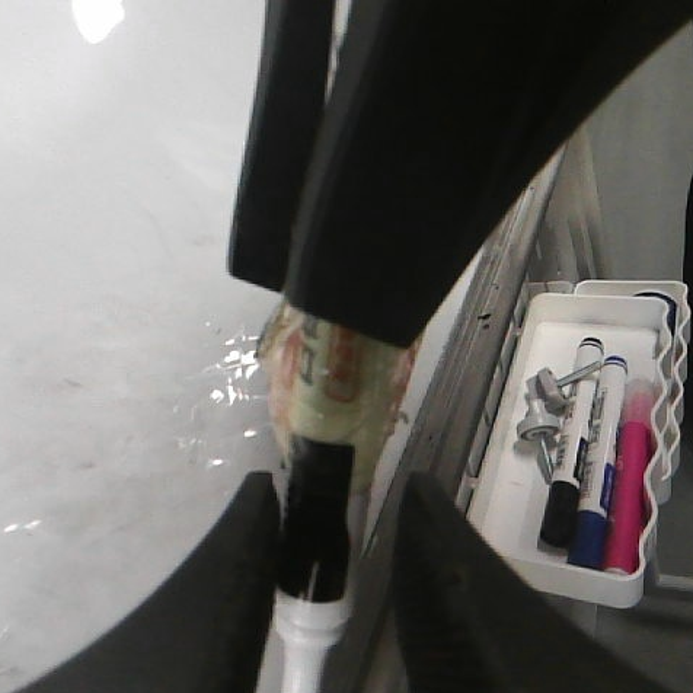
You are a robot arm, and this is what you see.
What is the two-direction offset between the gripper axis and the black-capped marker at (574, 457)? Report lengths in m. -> right 0.133 metres; down 0.136 metres
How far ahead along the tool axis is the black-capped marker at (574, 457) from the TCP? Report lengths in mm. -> 243 millimetres
